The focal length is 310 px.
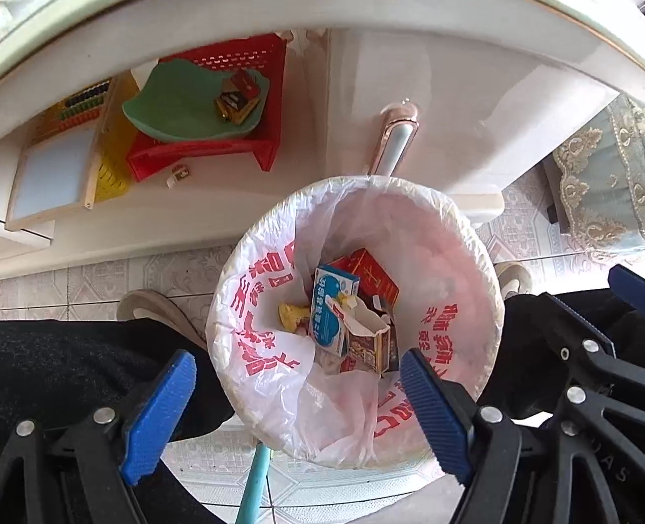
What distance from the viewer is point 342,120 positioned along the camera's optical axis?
22.3 centimetres

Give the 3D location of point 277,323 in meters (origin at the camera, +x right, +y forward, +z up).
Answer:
(-0.055, 0.368, -0.076)

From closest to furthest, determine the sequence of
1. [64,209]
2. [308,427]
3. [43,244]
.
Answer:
1. [308,427]
2. [64,209]
3. [43,244]

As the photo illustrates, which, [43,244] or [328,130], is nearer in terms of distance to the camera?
[328,130]

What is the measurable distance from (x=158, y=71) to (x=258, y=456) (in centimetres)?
59.3

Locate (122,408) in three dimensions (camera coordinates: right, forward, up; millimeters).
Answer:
(-55, 65, -41)

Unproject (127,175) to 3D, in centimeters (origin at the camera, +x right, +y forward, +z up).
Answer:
(-30.1, 39.7, 13.9)

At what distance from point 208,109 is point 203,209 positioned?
0.17m

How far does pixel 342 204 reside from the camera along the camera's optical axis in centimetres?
28.5

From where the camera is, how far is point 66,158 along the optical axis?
293 millimetres

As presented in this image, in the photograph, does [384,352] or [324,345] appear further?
[324,345]

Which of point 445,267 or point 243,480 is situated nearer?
point 445,267

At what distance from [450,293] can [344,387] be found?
157 millimetres

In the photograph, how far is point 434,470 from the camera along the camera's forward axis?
1.429ft

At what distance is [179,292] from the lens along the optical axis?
48.5 centimetres

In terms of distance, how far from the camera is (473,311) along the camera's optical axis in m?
0.27

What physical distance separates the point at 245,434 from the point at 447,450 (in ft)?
1.53

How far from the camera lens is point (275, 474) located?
0.43 m

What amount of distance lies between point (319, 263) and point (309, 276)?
0.90 inches

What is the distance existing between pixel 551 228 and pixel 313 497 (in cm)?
70.5

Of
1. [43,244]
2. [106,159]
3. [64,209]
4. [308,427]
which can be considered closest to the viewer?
[308,427]

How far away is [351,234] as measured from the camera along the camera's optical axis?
0.35 meters

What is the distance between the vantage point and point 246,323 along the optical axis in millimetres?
283
